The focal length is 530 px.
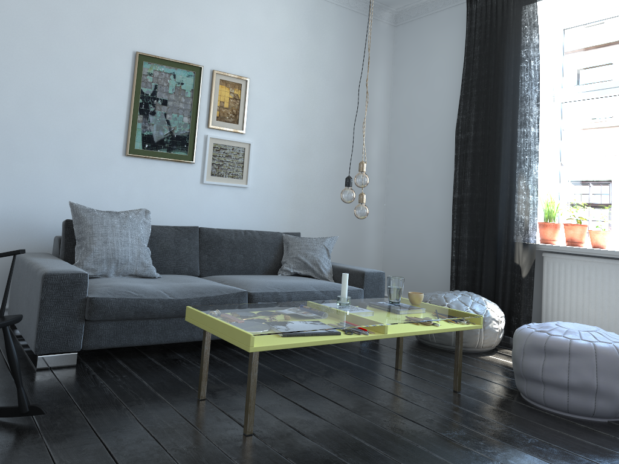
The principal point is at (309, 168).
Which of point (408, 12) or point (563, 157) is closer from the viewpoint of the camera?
point (563, 157)

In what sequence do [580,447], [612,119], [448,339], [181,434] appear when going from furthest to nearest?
1. [612,119]
2. [448,339]
3. [580,447]
4. [181,434]

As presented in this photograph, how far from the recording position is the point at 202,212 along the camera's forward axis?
4.41 meters

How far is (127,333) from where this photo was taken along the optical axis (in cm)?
289

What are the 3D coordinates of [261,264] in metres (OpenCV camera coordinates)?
(-0.38, 0.76, 4.20)

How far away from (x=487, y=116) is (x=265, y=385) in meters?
2.99

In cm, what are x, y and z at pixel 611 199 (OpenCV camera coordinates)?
(241, 25, 425)

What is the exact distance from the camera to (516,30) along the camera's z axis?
441cm

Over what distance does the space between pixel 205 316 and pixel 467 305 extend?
2104 millimetres

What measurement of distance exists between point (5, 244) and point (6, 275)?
202 mm

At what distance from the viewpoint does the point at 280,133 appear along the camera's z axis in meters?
4.88

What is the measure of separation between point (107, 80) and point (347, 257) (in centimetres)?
278

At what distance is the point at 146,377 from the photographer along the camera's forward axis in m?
2.64

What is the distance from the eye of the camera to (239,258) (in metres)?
4.10

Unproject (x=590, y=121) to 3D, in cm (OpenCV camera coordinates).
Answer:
(236, -40, 446)

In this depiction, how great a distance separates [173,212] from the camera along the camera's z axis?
4.26m

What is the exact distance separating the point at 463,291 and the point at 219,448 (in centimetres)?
258

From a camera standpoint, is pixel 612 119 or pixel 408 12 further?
pixel 408 12

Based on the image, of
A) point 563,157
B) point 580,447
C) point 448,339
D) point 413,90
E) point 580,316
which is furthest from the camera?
point 413,90

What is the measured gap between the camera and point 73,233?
346 centimetres

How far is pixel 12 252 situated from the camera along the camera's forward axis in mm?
2110

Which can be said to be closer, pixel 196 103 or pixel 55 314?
pixel 55 314

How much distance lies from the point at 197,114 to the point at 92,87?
2.74ft
